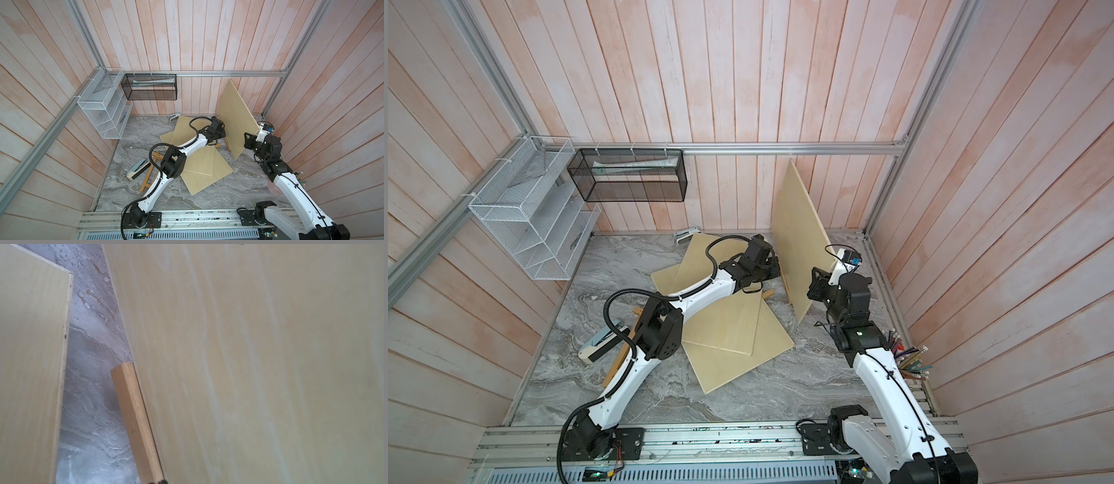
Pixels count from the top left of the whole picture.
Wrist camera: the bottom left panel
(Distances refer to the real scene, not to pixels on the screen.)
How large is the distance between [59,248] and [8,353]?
0.401 ft

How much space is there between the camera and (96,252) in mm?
193

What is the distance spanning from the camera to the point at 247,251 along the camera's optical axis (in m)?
0.067

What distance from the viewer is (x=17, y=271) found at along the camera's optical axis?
11.4cm

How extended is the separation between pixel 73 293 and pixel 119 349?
63 mm

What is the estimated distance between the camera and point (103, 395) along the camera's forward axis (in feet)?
0.508

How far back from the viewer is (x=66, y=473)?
0.387ft

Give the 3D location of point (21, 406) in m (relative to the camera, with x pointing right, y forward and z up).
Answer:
(-0.091, 0.084, -0.021)

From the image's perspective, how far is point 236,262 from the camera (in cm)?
7.1

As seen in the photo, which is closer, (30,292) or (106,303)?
(30,292)

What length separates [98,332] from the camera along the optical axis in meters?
0.169

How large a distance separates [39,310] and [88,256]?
0.321 ft

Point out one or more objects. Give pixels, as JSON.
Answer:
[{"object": "wooden strip", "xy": [136, 420]}]

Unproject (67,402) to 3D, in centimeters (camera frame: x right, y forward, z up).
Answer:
(-9.9, 13.2, -2.8)

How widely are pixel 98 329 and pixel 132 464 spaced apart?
122 mm

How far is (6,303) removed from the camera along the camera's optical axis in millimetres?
100

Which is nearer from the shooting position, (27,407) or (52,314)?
(27,407)

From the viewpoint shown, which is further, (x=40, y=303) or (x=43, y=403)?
(x=40, y=303)
